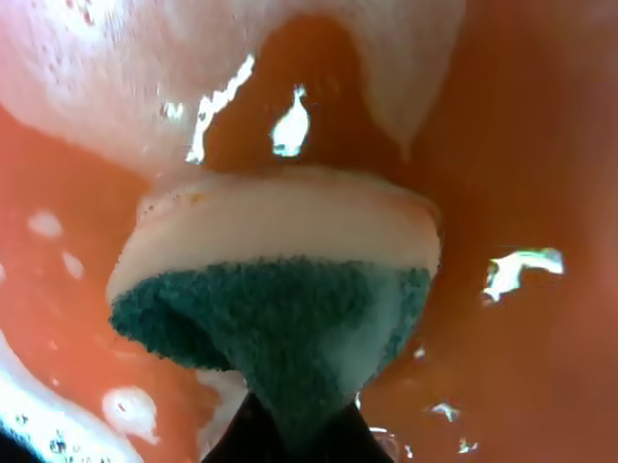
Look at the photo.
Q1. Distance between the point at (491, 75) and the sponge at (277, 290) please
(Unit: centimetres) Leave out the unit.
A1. 4.7

